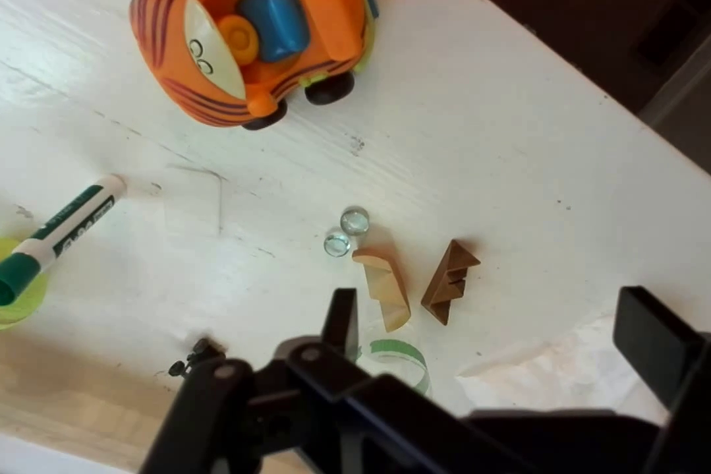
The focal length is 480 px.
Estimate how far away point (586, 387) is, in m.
0.416
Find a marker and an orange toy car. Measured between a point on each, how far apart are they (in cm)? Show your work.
Marker: at (4, 281), depth: about 22.4 cm
Orange toy car: at (232, 51), depth: about 22.8 cm
Difference in the image plane: about 15.1 cm
Depth difference = 22.8 - 22.4 = 0.4 cm
Total distance = sqrt(difference in the image plane^2 + depth difference^2) = sqrt(15.1^2 + 0.4^2) = 15.1 cm
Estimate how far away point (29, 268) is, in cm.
23.8
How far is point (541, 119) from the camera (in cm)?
30.4
